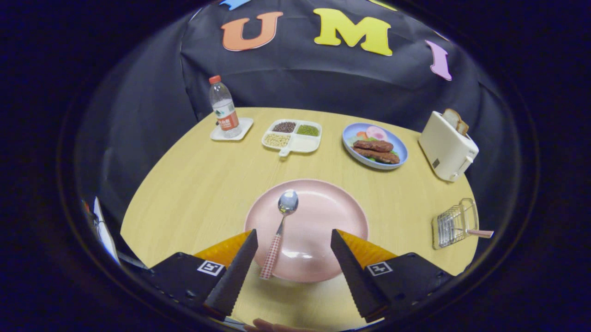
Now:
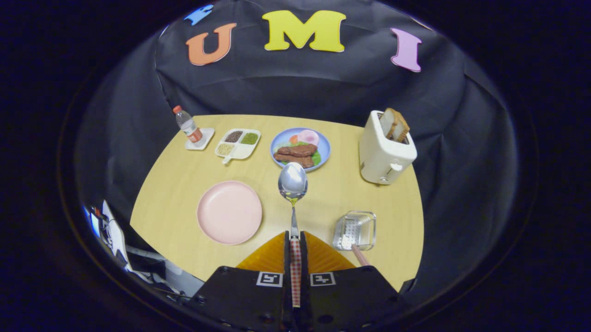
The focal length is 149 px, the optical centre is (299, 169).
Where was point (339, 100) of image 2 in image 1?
[386, 102]
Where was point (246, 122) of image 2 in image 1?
[293, 115]
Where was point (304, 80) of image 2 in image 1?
[356, 77]
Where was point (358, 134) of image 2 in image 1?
[414, 135]
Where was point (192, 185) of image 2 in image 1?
[224, 187]
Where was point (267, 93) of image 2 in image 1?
[313, 88]
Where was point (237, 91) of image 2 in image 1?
[276, 83]
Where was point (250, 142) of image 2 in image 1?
[311, 134]
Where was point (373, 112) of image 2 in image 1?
[434, 112]
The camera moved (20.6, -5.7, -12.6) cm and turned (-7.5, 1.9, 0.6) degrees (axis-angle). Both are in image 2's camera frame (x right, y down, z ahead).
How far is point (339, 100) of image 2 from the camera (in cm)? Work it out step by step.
In image 1: (386, 102)
Lens distortion: too large to triangulate
Estimated depth ≈ 64.2 cm
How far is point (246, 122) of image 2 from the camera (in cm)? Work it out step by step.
In image 1: (293, 115)
Lens distortion: too large to triangulate
Estimated depth ≈ 63.2 cm
